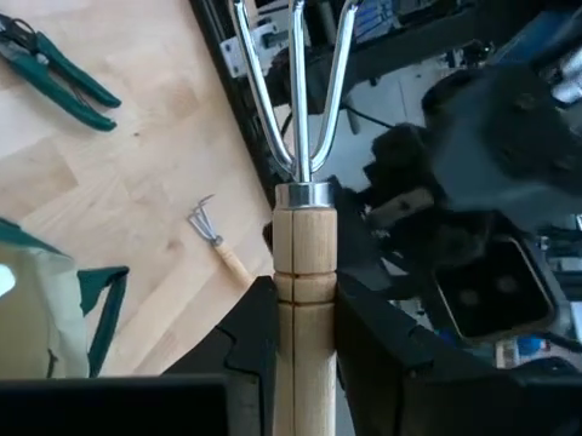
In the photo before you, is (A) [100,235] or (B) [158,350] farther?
(B) [158,350]

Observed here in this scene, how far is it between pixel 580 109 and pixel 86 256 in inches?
14.22

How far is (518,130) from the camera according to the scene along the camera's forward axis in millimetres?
150

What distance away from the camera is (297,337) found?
0.302 feet

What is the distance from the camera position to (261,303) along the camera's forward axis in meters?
0.085

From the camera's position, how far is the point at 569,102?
0.499 ft

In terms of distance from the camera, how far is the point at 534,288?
6.91 inches

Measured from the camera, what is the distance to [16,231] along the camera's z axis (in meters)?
0.173

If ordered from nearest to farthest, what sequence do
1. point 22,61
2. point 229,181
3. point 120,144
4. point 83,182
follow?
point 22,61 → point 83,182 → point 120,144 → point 229,181

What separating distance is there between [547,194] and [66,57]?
1.188 feet

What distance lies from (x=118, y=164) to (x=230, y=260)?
20.3 cm

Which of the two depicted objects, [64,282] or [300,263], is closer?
[300,263]

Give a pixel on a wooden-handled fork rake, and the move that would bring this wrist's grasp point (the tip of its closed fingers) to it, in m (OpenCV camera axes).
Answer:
(304, 144), offset (0.001, -0.037, -0.017)

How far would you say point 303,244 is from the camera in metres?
0.092

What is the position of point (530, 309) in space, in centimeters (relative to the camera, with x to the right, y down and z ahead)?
(10.3, 3.9, 17.5)

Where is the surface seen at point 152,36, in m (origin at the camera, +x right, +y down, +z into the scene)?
(-0.159, -0.207, 0.437)

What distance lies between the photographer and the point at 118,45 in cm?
39.4

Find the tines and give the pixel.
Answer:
[295, 73]

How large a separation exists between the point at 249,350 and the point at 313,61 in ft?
1.580
